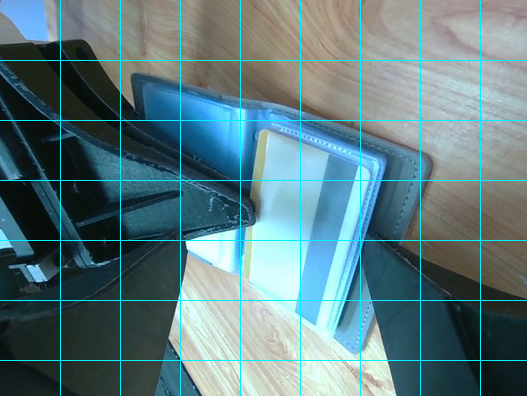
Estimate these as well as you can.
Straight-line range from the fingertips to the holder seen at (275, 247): 2.4 centimetres.
